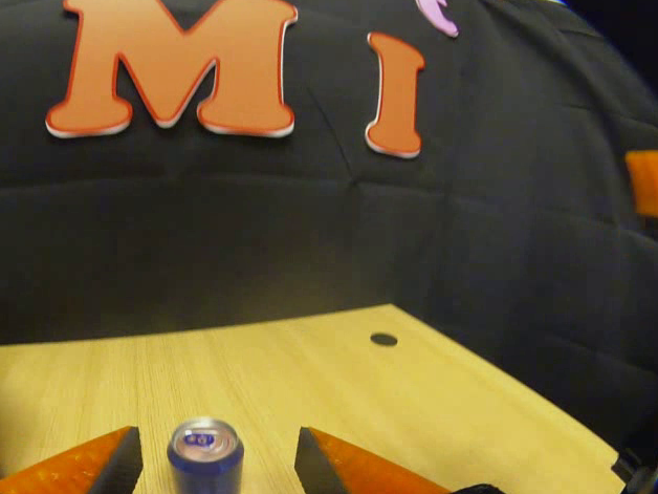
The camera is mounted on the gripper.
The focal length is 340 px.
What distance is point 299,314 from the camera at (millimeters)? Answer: 692 mm.
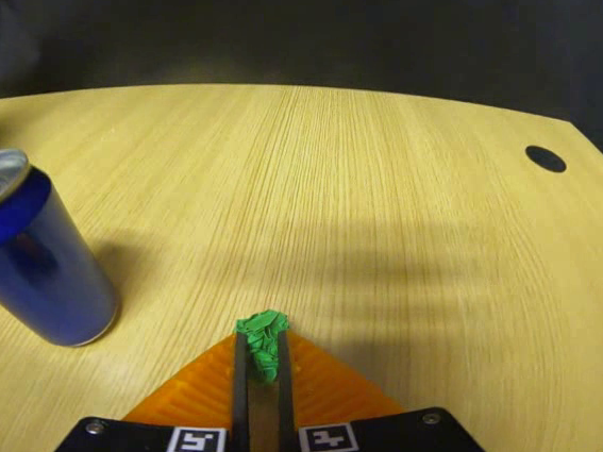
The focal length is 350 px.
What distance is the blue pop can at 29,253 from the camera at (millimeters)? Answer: 102 mm.
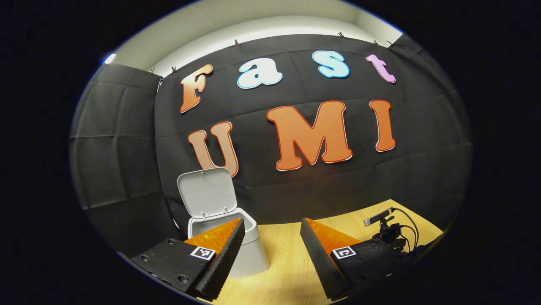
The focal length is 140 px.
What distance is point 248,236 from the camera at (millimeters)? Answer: 344 mm.
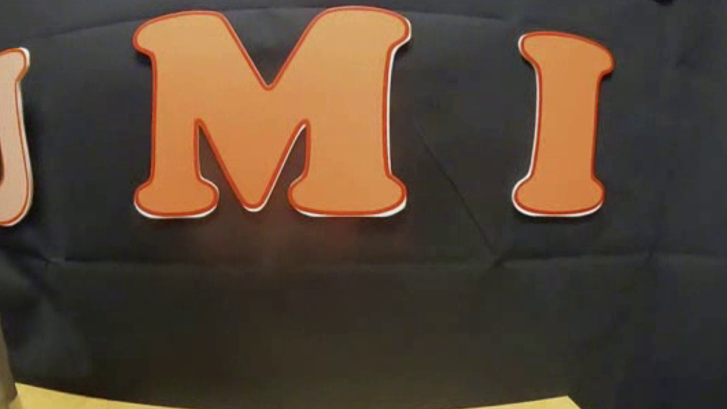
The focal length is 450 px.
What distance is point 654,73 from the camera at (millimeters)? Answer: 545 mm.
